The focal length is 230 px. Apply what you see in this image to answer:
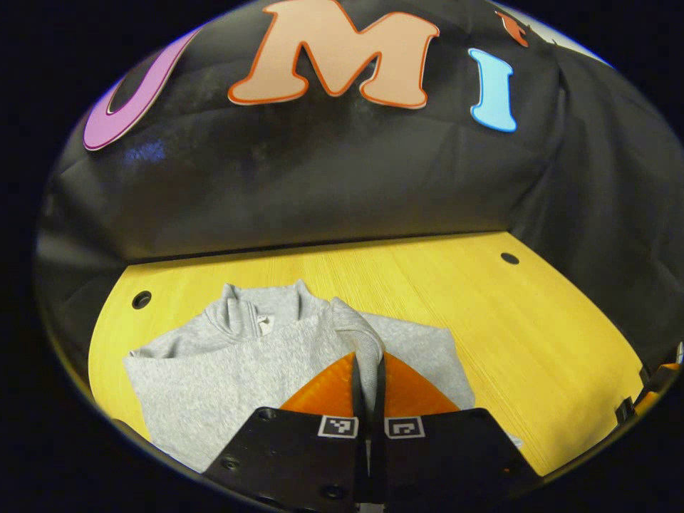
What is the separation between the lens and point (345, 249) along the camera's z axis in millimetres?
477

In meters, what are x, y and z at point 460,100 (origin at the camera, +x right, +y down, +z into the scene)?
(0.226, -0.368, 0.314)

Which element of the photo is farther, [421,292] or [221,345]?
[421,292]

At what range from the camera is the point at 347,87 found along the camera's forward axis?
275 mm

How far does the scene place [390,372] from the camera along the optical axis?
4.16 inches

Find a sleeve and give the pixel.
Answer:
(351, 324)

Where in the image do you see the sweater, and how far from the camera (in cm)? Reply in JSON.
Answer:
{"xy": [230, 356], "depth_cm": 23.6}

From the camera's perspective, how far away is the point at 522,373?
0.691 feet

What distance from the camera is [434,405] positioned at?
0.071 m

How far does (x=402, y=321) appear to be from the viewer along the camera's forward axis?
0.297 metres

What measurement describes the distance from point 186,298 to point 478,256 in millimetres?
621

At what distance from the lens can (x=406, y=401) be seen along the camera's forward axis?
0.255 feet

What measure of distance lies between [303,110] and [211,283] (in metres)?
0.366

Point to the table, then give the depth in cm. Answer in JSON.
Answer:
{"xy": [529, 342], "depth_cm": 25.6}

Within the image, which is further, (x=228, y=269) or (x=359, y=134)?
(x=228, y=269)

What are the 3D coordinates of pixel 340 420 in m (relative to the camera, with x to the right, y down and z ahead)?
(-0.003, 0.067, 0.063)

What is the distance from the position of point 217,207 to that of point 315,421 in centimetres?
41.0

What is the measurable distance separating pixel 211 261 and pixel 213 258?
0.42 inches

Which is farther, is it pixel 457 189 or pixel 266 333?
pixel 457 189

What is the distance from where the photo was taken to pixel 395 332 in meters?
0.281
